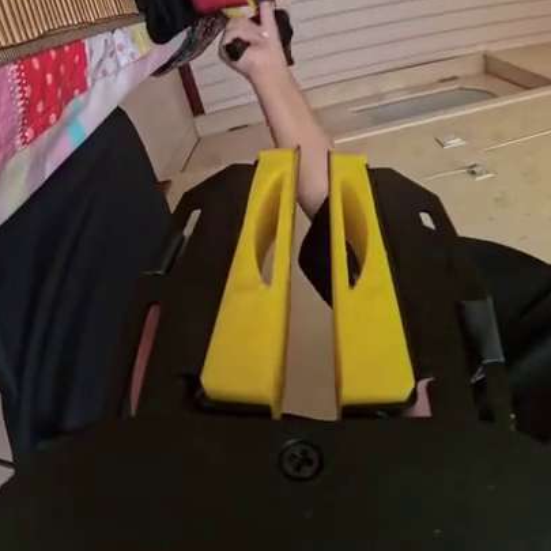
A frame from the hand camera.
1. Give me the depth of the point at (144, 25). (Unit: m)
0.62 m.
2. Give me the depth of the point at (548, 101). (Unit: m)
1.79 m.
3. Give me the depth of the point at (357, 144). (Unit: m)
2.02 m.
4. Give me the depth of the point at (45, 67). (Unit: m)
0.39 m.
